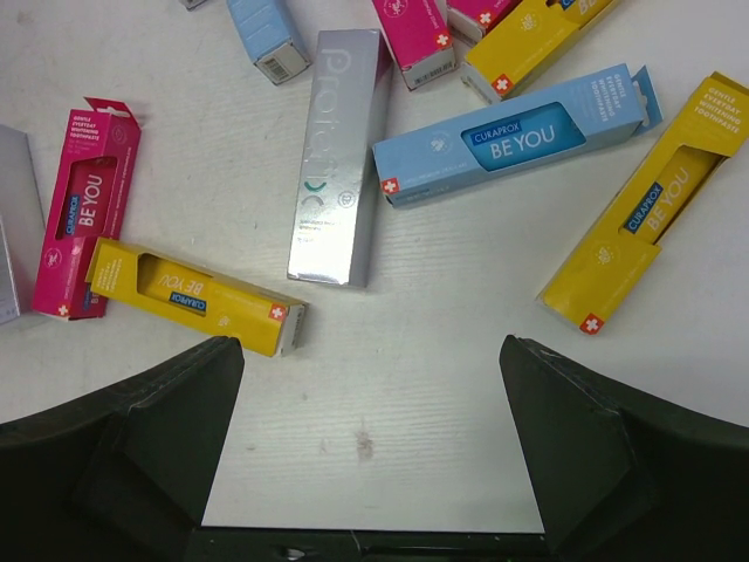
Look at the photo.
Which side of the photo is the yellow carton @ (617, 251) not on, left or right?
left
If only the left half of the picture were blacked out, would the light blue carton @ (593, 111) be mostly blacked out too?
no
If the yellow carton @ (617, 251) were dragged vertically to the bottom of the photo, would the bottom-right quarter contain it?
yes
